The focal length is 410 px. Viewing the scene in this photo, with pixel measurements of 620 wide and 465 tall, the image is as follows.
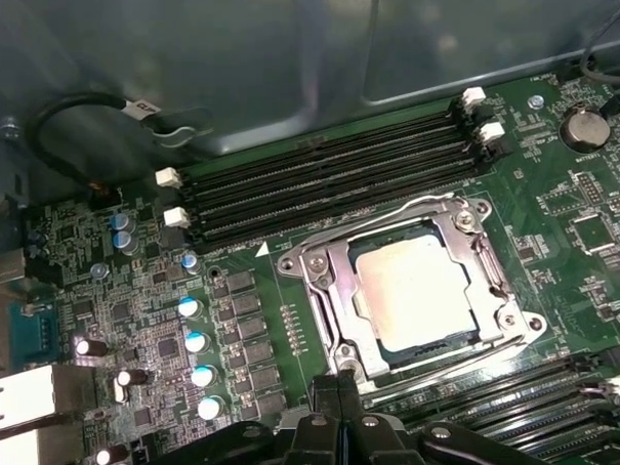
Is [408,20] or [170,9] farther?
[408,20]

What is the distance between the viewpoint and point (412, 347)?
163 mm

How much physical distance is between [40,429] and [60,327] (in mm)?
48

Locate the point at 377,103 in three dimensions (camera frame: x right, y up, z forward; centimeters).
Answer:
(3.3, 6.4, 20.2)

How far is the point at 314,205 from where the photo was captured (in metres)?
0.190

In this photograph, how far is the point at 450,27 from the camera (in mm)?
168

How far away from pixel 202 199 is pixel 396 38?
0.108 m

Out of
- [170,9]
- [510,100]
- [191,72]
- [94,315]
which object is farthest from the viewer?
[510,100]

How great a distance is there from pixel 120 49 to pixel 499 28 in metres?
0.155

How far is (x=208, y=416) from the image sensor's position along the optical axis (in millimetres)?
155

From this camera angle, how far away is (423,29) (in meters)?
0.165

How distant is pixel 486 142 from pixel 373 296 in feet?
0.291

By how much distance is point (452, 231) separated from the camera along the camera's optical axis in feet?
0.589

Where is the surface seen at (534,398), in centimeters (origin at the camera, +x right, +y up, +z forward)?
(8.9, -6.6, 15.9)

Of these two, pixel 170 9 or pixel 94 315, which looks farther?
pixel 94 315

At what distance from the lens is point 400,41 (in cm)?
16.7

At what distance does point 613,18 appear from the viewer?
18.4cm

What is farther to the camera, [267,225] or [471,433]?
[267,225]

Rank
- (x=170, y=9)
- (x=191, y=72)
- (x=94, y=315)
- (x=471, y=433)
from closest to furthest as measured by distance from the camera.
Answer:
(x=471, y=433), (x=170, y=9), (x=191, y=72), (x=94, y=315)

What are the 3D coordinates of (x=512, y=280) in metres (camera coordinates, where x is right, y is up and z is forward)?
(0.090, -0.021, 0.179)

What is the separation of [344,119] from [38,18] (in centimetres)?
13.0

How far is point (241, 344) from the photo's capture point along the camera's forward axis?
17.0 cm

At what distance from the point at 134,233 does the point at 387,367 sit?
0.127 m
